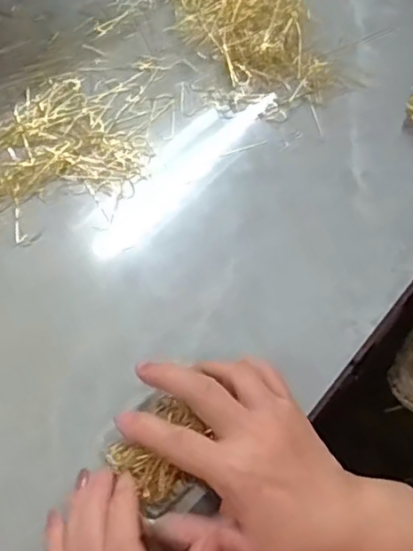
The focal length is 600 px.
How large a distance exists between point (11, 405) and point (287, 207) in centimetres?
25.2

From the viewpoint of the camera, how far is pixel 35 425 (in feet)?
1.299

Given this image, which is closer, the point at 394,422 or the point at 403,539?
the point at 403,539

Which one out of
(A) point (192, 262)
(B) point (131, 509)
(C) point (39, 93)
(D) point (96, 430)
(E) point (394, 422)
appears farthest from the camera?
(E) point (394, 422)

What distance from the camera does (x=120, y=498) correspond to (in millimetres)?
334

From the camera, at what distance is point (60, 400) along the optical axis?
40.3 centimetres

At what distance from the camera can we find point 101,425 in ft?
1.301

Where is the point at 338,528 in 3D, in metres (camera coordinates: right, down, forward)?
(0.074, 0.140, 0.345)

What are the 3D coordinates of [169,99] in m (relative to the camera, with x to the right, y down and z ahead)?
(-0.033, -0.156, 0.516)

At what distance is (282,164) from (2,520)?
0.328 metres

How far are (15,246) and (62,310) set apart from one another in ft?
0.217

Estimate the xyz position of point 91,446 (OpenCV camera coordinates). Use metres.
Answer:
(-0.074, 0.109, 0.391)

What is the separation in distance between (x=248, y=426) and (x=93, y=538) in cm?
10.1

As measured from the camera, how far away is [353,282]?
450mm

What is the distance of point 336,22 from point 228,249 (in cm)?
30.4

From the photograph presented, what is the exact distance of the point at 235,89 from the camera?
52.2 centimetres

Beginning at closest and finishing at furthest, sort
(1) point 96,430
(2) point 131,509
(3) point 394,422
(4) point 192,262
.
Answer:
(2) point 131,509
(1) point 96,430
(4) point 192,262
(3) point 394,422

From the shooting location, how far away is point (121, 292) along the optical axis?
17.02 inches

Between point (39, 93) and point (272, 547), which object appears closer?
point (272, 547)

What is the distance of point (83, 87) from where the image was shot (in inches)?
20.38

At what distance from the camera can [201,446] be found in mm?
348

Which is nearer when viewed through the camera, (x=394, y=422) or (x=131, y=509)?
(x=131, y=509)

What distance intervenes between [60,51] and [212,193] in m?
0.210
